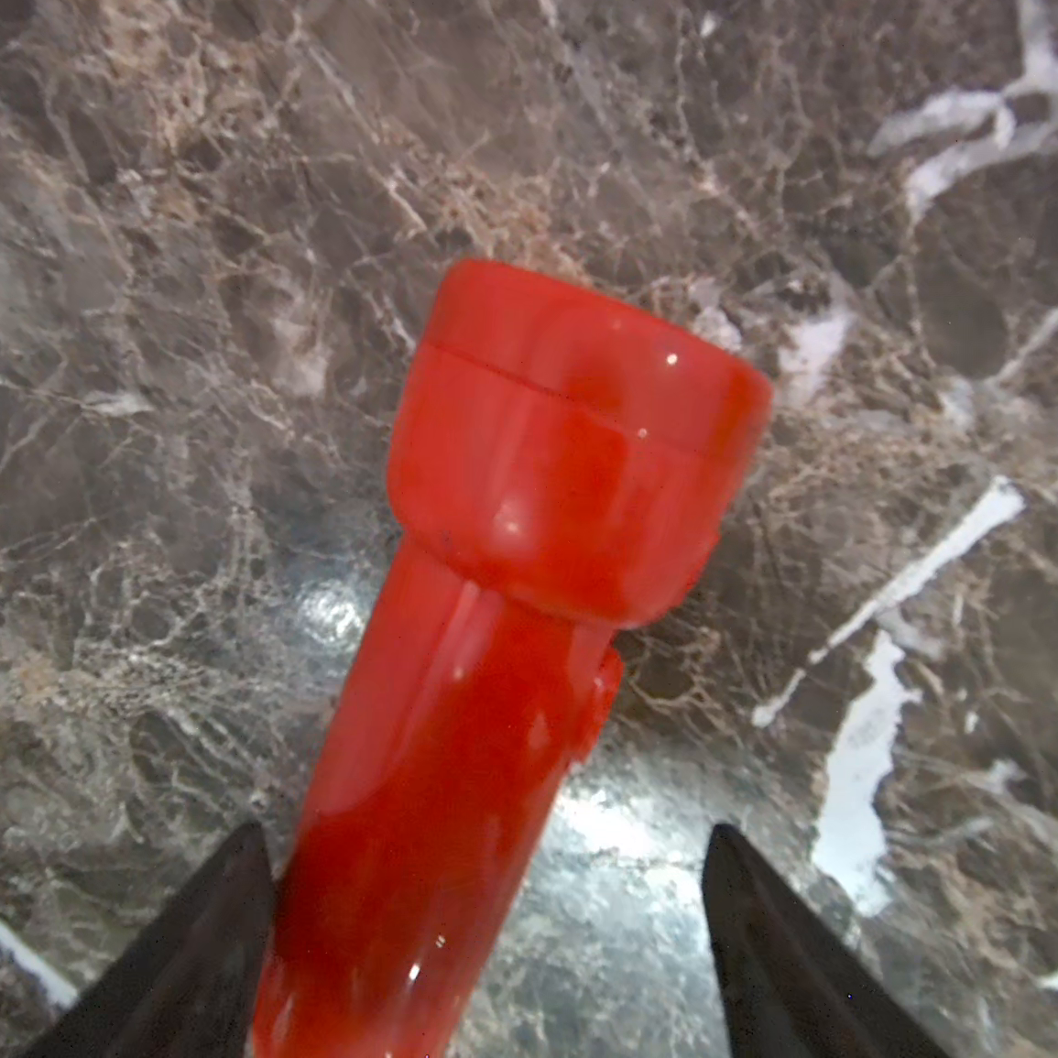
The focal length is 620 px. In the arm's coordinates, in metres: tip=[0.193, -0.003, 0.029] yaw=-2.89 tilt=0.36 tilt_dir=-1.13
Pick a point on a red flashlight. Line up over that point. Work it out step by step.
Red flashlight: pixel (580, 426)
Going straight down, the gripper lands at: (488, 852)
Error right in the picture: about 0.012 m
Error up in the picture: about 0.062 m
Picture right, in the arm's axes = (cos(yaw), sin(yaw)) = (cos(-2.89), sin(-2.89)) = (-0.969, -0.249)
Picture up, in the arm's axes = (-sin(yaw), cos(yaw)) = (0.249, -0.969)
Move = error right * picture right + error up * picture up = 0.012 * (-0.969, -0.249) + 0.062 * (0.249, -0.969) = (0.004, -0.063) m
New position = tip + move = (0.193, -0.003) + (0.004, -0.063) = (0.197, -0.066) m
Length of the move = sqrt(0.004^2 + (-0.063)^2) = 0.063 m
Lined up before the move (within 0.02 m)? 0.063 >= 0.02, so no
